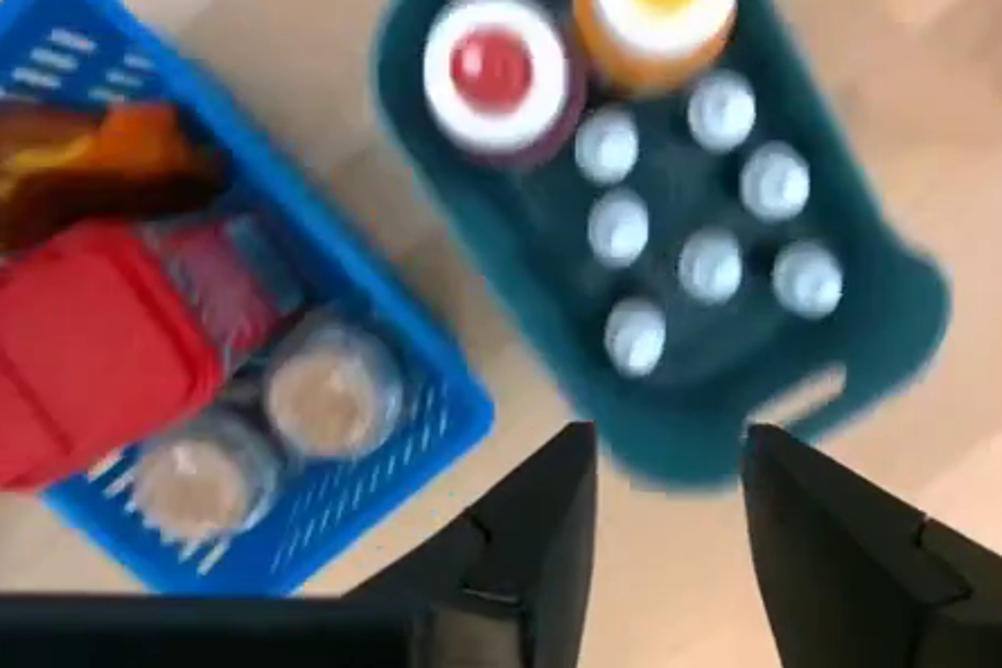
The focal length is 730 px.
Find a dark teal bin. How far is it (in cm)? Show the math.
Pixel: (863, 355)
Edge pixels: (485, 272), (815, 90)
Span in the image = √((815 − 485)² + (272 − 90)²) = 377 px
True span ≈ 10.2 cm
Distance = focal length × true span ÷ span in the image = 730 × 10.2 ÷ 377 = 19.8 cm
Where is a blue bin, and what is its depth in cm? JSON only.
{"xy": [391, 468], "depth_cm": 20.6}
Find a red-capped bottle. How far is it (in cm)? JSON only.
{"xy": [493, 68], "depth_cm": 13.4}
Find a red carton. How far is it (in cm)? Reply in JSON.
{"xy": [28, 355], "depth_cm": 16.0}
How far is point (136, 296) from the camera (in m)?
0.159
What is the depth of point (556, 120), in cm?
14.8
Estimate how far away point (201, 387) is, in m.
0.168
